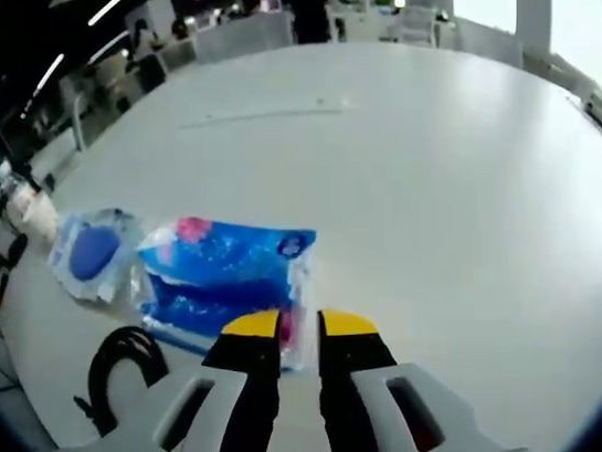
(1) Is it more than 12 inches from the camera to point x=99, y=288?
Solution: nope
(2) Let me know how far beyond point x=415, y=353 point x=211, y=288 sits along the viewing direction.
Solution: 1.2 inches
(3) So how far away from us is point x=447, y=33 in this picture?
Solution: 67.1 inches
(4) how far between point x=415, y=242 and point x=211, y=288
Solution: 6.0 inches
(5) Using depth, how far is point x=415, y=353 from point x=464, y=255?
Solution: 3.3 inches
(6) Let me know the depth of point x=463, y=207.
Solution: 6.9 inches
